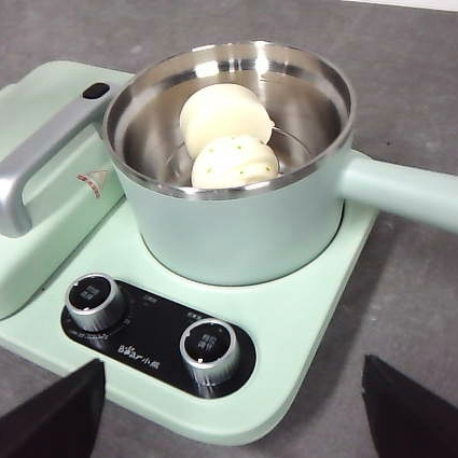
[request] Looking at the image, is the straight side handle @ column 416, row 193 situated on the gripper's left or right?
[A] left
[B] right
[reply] B
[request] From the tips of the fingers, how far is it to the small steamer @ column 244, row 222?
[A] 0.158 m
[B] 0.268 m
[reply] A
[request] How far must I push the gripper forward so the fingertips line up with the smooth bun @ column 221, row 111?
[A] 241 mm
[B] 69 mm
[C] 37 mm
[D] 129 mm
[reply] A
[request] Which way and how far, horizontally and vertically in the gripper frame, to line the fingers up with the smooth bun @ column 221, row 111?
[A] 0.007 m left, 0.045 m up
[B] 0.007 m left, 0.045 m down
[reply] A
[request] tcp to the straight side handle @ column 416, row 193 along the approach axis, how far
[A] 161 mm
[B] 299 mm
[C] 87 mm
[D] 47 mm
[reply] A
